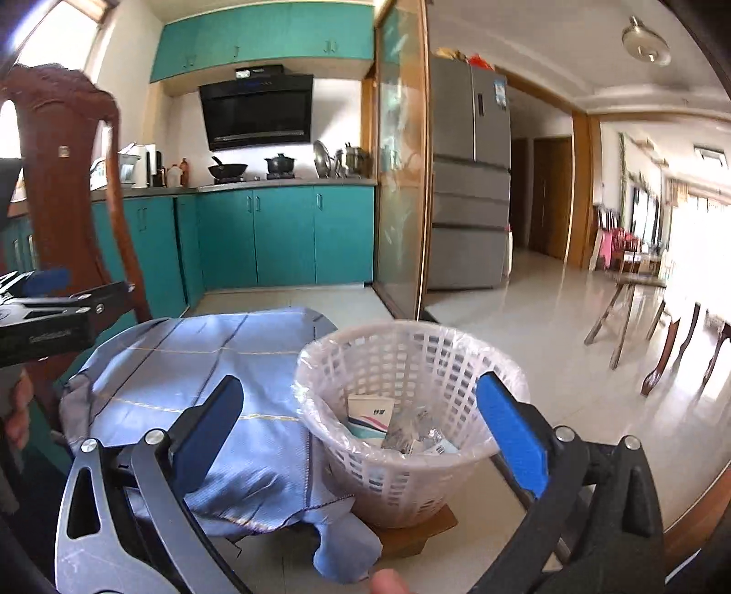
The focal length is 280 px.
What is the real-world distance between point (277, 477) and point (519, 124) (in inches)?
222.55

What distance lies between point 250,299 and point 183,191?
868mm

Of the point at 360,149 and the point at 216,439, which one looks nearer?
the point at 216,439

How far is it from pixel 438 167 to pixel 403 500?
1.926 m

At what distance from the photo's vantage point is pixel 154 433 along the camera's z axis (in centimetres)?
6.1

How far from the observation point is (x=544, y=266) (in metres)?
3.148

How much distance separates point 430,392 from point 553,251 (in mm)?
4526

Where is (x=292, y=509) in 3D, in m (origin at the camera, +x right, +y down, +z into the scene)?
(-0.065, 0.199, 0.202)

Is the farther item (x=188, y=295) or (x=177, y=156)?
(x=177, y=156)

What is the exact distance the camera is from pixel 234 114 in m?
1.723

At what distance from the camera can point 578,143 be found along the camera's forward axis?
2804 millimetres

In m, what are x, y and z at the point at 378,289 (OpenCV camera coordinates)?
(0.116, -0.047, 1.991)

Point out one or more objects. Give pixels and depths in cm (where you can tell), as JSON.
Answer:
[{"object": "glass sliding door", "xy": [402, 183]}, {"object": "grey fridge", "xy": [471, 206], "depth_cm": 188.0}, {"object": "white mesh basket", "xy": [411, 330]}, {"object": "striped paper cup", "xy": [370, 411], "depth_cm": 42.0}, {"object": "long table", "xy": [671, 342]}, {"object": "blue cloth", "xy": [192, 366], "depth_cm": 38.8}]

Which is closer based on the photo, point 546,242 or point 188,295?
point 188,295

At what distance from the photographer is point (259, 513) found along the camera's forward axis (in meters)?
0.199

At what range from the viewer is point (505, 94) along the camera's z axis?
158.8 cm

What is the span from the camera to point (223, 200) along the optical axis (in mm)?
1696

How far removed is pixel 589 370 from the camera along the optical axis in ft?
3.362
